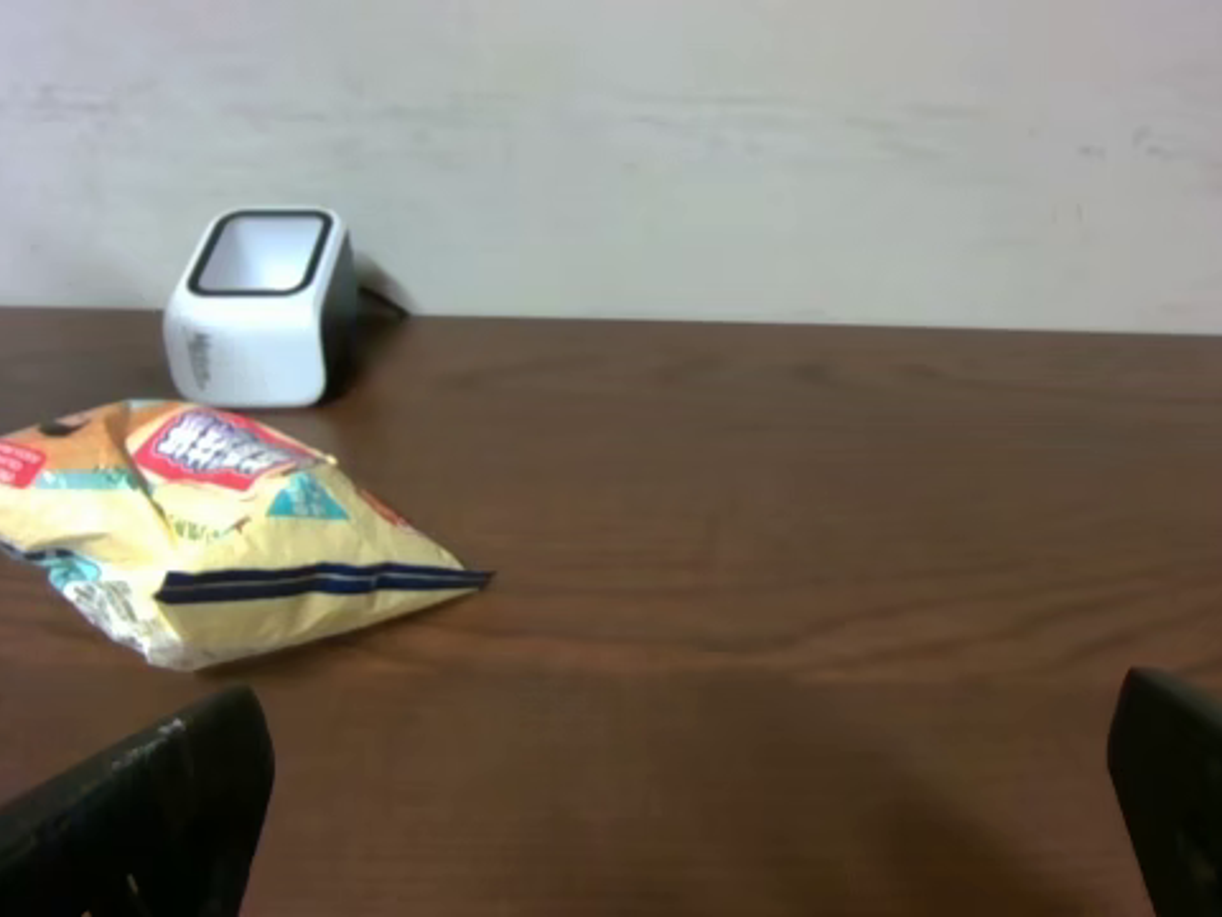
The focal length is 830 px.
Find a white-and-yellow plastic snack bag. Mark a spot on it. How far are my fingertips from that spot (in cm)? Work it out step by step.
Where the fingertips would meet: at (673, 758), depth ≈ 9.5 cm
White-and-yellow plastic snack bag: at (215, 546), depth ≈ 29.8 cm
Ahead = object depth - fingertip depth = 29.8 - 9.5 = 20.3 cm
Right of the fingertips ≈ -16.7 cm
Down from the fingertips ≈ -0.2 cm
Distance = √(ahead² + right² + down²) = √(20.3² + (-16.7)² + (-0.2)²) = 26.3 cm
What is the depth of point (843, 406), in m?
0.509
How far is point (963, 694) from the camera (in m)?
0.315
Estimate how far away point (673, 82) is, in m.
0.530
